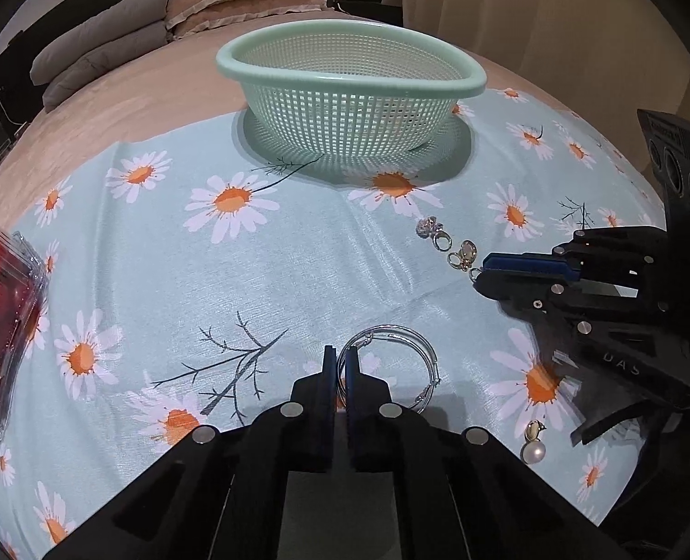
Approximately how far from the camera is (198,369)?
0.111 metres

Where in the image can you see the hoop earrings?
(392, 370)

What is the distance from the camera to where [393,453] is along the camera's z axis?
0.065 metres

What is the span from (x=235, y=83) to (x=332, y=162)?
21.6 centimetres

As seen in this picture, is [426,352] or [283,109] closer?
[426,352]

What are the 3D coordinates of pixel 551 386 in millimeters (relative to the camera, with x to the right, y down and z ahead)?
(111, 56, 114)

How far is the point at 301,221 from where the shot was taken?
0.515 feet

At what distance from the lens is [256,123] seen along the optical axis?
20.9cm

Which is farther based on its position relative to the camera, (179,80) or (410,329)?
(179,80)

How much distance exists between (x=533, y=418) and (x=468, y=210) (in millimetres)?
137

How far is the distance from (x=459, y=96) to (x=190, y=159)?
0.193m

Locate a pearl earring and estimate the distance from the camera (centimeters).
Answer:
[535, 445], 9.5 centimeters

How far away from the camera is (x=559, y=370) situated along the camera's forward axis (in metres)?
0.114

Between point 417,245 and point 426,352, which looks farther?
point 417,245

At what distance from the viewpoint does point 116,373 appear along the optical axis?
0.101m

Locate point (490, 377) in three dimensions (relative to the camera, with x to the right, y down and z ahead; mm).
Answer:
(71, 47, 118)

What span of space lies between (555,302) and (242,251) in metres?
0.158

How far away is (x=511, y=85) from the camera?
14.18 inches

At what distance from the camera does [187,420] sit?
0.098 meters
